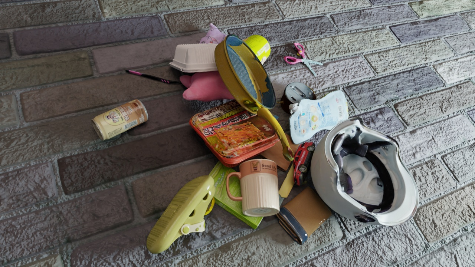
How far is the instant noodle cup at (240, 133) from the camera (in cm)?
80.6
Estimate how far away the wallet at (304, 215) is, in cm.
78.6
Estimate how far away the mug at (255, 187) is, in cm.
73.4
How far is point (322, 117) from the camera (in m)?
0.890
